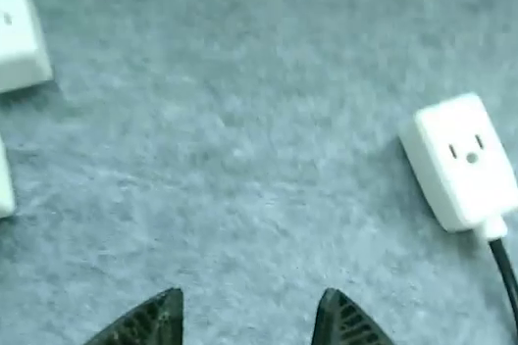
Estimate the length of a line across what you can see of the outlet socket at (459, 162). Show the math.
True size ≈ 5.9 cm
Edge pixels: (433, 105), (495, 240)
Apparent size = sqrt((495 - 433)^2 + (240 - 105)^2) = 149 px
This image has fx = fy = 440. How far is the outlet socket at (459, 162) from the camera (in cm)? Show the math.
Depth = focal length * true size / apparent size = 440 * 5.9 / 149 = 17.4 cm
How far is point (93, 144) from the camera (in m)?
0.195
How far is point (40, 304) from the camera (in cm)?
18.6
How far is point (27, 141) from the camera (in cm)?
19.5
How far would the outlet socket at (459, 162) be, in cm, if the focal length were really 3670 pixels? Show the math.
Depth = focal length * true size / apparent size = 3670 * 5.9 / 149 = 145.3 cm
